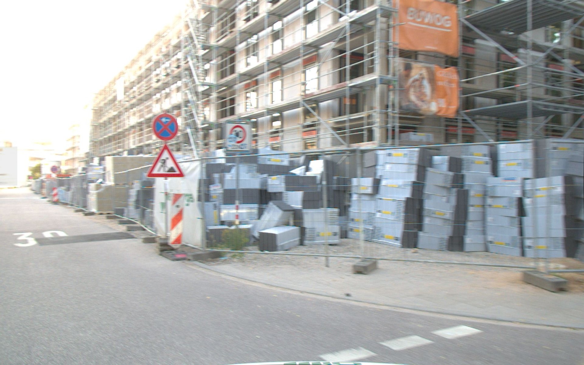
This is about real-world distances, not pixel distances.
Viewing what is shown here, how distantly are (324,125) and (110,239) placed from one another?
29.5 feet

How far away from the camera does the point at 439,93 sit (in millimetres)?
16233

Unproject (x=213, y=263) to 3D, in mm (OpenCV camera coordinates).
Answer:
(-1672, 1611, 9897)

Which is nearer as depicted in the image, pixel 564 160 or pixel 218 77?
pixel 564 160

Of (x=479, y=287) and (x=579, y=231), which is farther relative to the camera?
(x=579, y=231)

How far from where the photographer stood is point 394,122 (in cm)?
1496

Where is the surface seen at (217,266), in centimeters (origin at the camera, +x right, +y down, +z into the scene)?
(-161, 168, 989)

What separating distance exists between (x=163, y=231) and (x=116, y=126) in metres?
50.9

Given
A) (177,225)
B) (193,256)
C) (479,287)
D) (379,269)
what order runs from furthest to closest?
(193,256)
(177,225)
(379,269)
(479,287)

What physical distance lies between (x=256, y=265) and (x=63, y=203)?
35326 mm

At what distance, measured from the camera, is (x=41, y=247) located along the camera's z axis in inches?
546

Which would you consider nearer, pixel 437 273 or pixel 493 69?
pixel 437 273

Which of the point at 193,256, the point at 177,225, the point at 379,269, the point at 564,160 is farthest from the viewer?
the point at 564,160

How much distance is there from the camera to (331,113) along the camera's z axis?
19.2 metres

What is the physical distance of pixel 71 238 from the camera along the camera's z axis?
1577 centimetres

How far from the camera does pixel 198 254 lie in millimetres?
10210

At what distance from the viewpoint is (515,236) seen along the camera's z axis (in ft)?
41.8

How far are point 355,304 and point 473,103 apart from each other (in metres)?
14.2

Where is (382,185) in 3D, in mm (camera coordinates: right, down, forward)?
(2269, 156, 13008)

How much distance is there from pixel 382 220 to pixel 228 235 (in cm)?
408

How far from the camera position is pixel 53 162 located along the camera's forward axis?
72865 millimetres

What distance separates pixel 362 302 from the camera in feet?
22.3

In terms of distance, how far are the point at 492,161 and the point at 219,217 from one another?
7952mm
